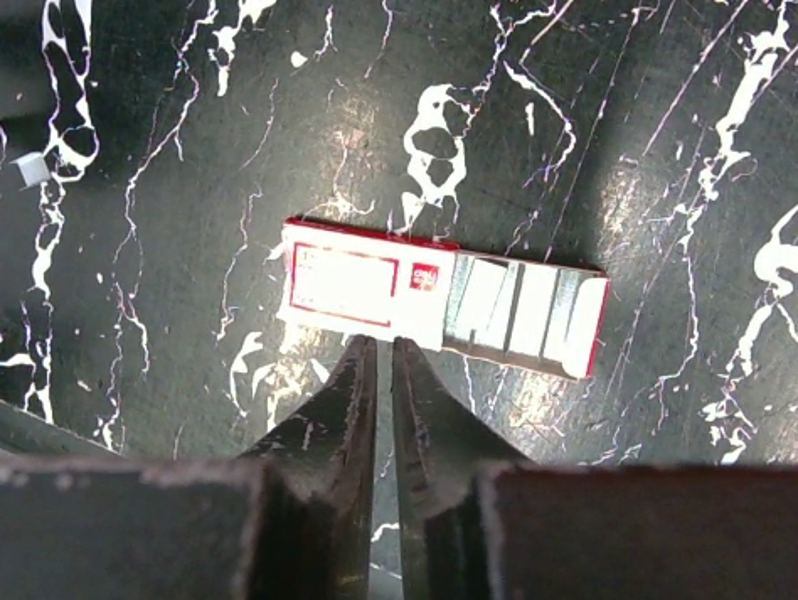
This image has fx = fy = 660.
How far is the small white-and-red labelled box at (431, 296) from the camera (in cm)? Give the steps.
Physical size ≈ 11.8 cm
Edge pixels: (286, 269), (598, 327)
Size in pixels = √((598 − 286)² + (327 − 269)²) = 317 px
Distance = focal length × physical size / size in pixels = 660 × 11.8 / 317 = 24.6 cm
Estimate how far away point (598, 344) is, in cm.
24.5
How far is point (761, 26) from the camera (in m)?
0.212
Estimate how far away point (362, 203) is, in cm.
25.7
